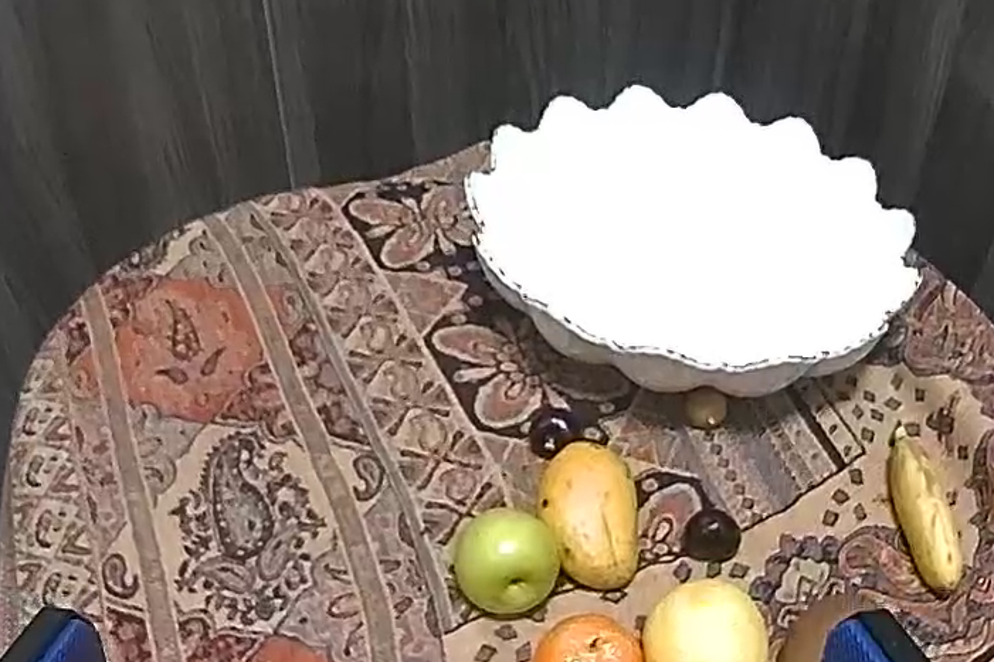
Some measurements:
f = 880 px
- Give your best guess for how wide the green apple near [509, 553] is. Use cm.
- ~4.8 centimeters
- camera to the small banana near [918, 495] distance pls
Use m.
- ~0.403 meters
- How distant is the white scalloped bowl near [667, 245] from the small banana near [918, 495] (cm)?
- ~24.8 centimeters
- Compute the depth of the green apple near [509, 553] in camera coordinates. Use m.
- ~0.378 meters
